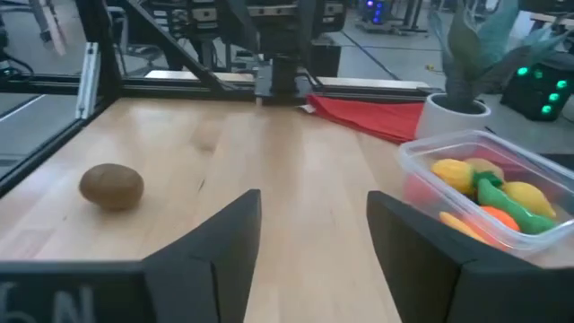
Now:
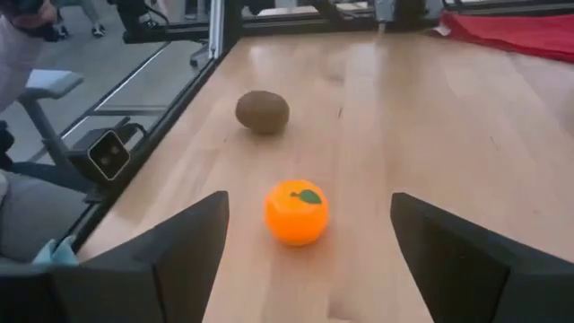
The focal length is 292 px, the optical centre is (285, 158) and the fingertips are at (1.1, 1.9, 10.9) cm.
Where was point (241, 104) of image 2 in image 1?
[86, 179]
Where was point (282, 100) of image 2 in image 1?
[136, 175]
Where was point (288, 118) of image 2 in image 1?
[142, 193]
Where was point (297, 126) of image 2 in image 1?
[155, 198]
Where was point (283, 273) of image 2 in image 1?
out of view
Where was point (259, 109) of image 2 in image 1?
[106, 186]
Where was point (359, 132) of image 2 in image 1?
[216, 206]
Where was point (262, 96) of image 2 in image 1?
[112, 171]
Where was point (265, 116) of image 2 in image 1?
[113, 192]
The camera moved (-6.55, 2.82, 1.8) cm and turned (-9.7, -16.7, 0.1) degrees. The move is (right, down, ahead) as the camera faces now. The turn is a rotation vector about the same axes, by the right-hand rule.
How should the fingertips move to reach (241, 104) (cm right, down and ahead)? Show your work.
Match in image 1: (86, 179)
Lens distortion: small
With the camera's turn undone = (86, 179) rotated by (9.7, 16.7, -0.1) degrees = (192, 130)
Shift in x = 192 - 241 = -49 px
Pixels from centre = 192 - 285 = -93 px
Depth = (focal length * move right - pixels from centre * move ahead) / shift = (292 * (-6.55) - (-93) * 1.8) / (-49) = (-1912.6 - (-167.4)) / (-49) = -1745.2 / (-49) = 35.6 cm
Right of the camera = (x - centre x) * depth / focal length = (241 - 285) * 35.6 / 292 = -5.4 cm
Down from the camera = (y - centre y) * depth / focal length = (104 - 158) * 35.6 / 292 = -6.6 cm
From the fingertips = (right, down, depth) - fingertips = (-5.4, -6.6, 35.6) - (1.1, 1.9, 10.9) = (-6.5, -8.5, 24.7) cm
Between the fingers? no
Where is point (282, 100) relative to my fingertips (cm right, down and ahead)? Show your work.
Match in image 1: (136, 175)
Lens distortion: small
With the camera's turn undone = (136, 175) rotated by (9.7, 16.7, -0.1) degrees = (231, 126)
Shift in x = 231 - 282 = -51 px
Pixels from centre = 231 - 285 = -54 px
Depth = (focal length * move right - pixels from centre * move ahead) / shift = (292 * (-6.55) - (-54) * 1.8) / (-51) = (-1912.6 - (-97.2)) / (-51) = -1815.4 / (-51) = 35.6 cm
Right of the camera = (x - centre x) * depth / focal length = (282 - 285) * 35.6 / 292 = -0.4 cm
Down from the camera = (y - centre y) * depth / focal length = (100 - 158) * 35.6 / 292 = -7.1 cm
From the fingertips = (right, down, depth) - fingertips = (-0.4, -7.1, 35.6) - (1.1, 1.9, 10.9) = (-1.5, -9.0, 24.7) cm
Between the fingers? no
